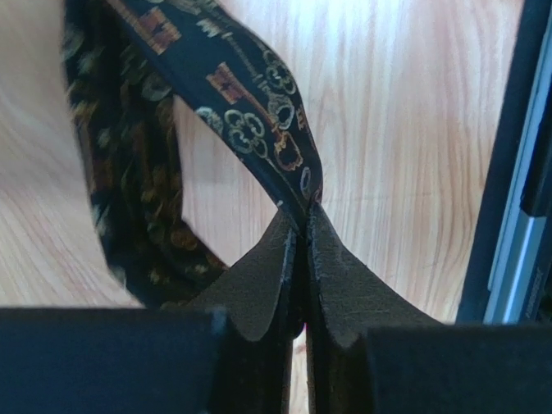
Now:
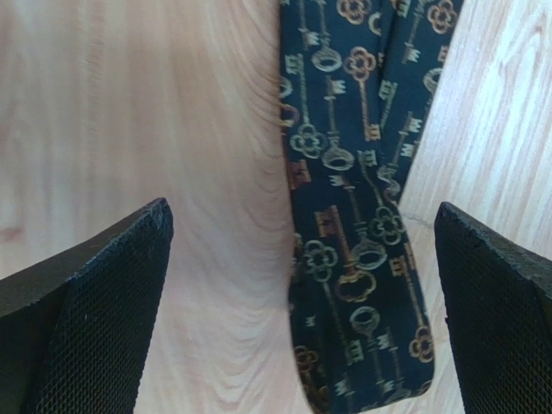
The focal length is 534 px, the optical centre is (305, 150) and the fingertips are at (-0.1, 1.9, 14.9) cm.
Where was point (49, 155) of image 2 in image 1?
out of view
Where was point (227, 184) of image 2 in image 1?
[42, 73]
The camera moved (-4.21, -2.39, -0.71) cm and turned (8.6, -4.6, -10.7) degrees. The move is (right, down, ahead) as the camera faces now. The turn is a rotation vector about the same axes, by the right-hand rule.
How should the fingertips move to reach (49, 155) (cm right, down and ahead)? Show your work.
In image 1: out of view, so can't triangulate
Depth ~ 18.5 cm
Right of the camera = (x - centre x) * depth / focal length = (49 - 305) * 18.5 / 534 = -8.9 cm
Down from the camera = (y - centre y) * depth / focal length = (155 - 150) * 18.5 / 534 = 0.2 cm
From the fingertips = (right, down, depth) - fingertips = (-8.9, 0.2, 18.5) - (-0.1, 1.9, 14.9) = (-8.8, -1.7, 3.6) cm
Between the fingers? no
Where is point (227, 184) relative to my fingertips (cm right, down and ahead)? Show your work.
In image 1: (42, 73)
Lens distortion: small
Without the rotation = (42, 73) rotated by (-8.6, 4.6, 10.7) degrees = (107, 113)
Disparity in x = 107 - 227 = -120 px
Pixels from centre = 107 - 305 = -198 px
Depth = (focal length * move right - pixels from centre * move ahead) / disparity = (534 * (-4.21) - (-198) * (-0.71)) / (-120) = (-2248.14 - 140.58) / (-120) = -2388.72 / (-120) = 19.9 cm
Right of the camera = (x - centre x) * depth / focal length = (227 - 305) * 19.9 / 534 = -2.9 cm
Down from the camera = (y - centre y) * depth / focal length = (184 - 150) * 19.9 / 534 = 1.3 cm
From the fingertips = (right, down, depth) - fingertips = (-2.9, 1.3, 19.9) - (-0.1, 1.9, 14.9) = (-2.8, -0.6, 5.0) cm
Between the fingers? no
